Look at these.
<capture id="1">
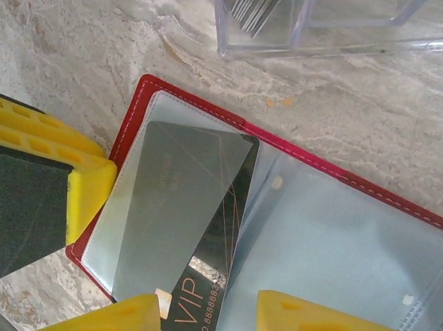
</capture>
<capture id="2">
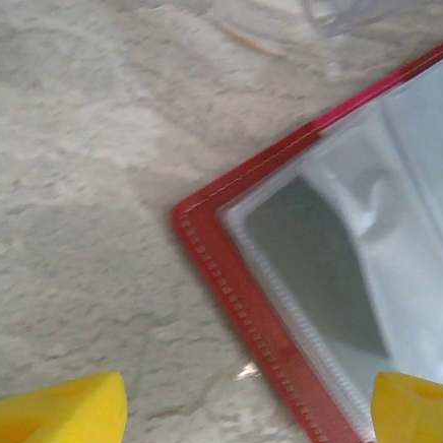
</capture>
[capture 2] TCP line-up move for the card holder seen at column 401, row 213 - 2.2in to the right / 0.8in up
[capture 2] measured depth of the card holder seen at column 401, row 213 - 5.7in
